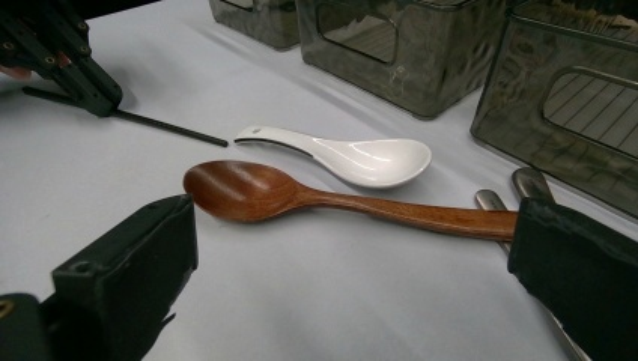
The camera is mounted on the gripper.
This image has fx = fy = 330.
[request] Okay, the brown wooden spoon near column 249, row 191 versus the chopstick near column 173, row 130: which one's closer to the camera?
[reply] the brown wooden spoon
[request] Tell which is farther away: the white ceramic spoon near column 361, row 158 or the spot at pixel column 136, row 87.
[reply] the spot at pixel column 136, row 87
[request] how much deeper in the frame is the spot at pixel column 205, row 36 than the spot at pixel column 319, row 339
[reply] 9.7 in
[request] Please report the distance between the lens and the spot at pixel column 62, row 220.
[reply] 7.7 in
